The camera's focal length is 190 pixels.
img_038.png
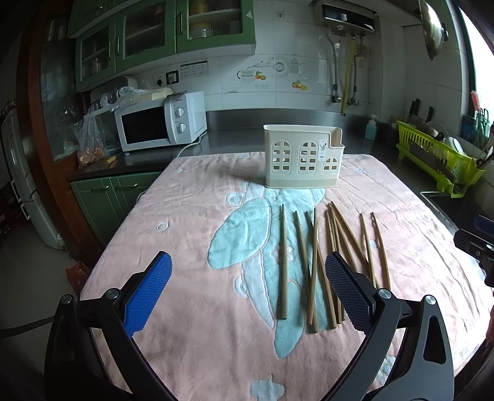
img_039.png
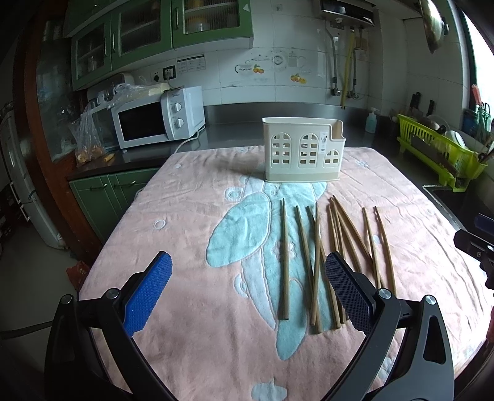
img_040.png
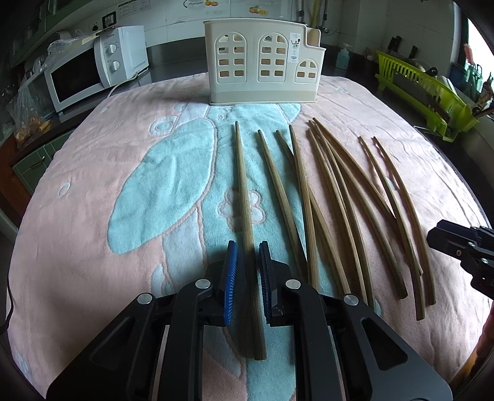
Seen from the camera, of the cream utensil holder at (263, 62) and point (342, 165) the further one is the cream utensil holder at (263, 62).
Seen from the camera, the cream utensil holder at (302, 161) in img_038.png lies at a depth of 42.7 cm.
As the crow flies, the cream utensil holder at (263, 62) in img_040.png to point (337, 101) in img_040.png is 17.9 cm.
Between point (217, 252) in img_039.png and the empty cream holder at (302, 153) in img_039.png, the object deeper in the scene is the empty cream holder at (302, 153) in img_039.png.
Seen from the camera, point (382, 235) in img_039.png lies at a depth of 28.4 cm.
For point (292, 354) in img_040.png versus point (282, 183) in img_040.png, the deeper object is point (282, 183) in img_040.png.
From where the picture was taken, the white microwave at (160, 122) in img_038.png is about 79.1 cm away.
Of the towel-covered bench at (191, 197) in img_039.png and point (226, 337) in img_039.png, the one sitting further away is the towel-covered bench at (191, 197) in img_039.png.
